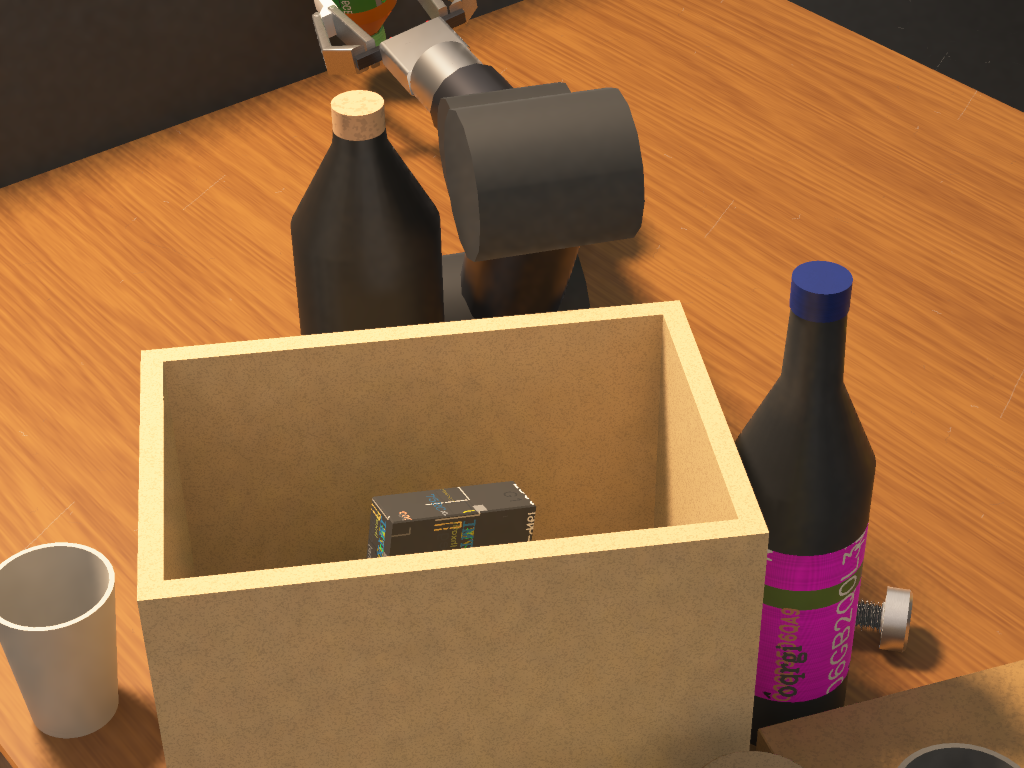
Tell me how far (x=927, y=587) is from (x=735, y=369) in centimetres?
25.3

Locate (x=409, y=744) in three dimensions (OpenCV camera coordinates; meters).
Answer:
(-0.052, 0.183, 0.966)

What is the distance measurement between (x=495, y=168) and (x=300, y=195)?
0.574 m

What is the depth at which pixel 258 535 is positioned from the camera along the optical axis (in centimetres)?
111.5

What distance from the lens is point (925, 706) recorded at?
1.070 meters

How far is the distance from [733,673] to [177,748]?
28.1 cm

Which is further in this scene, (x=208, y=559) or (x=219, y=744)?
(x=208, y=559)

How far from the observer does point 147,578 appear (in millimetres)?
894

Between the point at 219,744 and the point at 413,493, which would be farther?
the point at 413,493

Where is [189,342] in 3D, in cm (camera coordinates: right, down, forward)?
(-24.1, -3.1, 142.5)

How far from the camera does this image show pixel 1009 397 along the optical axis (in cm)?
135.9

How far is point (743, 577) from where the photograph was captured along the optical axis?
93.0 cm

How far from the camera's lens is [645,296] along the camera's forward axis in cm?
146.6

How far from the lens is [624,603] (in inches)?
36.56

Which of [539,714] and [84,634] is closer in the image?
[539,714]

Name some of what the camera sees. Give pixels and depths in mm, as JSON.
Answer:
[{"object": "bottle", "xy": [809, 506], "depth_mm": 984}]

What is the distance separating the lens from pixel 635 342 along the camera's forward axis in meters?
1.071

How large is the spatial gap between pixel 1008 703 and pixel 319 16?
2.788 feet
